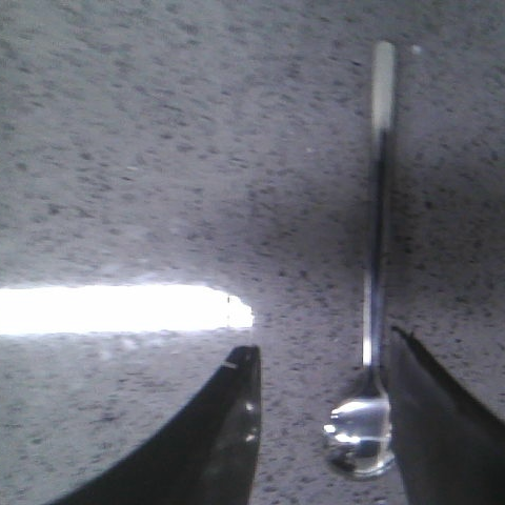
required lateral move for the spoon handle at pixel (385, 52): Right.
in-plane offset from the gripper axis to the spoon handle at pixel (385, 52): 24 mm to the right; 68 mm up.
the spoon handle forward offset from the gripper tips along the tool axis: 126 mm.
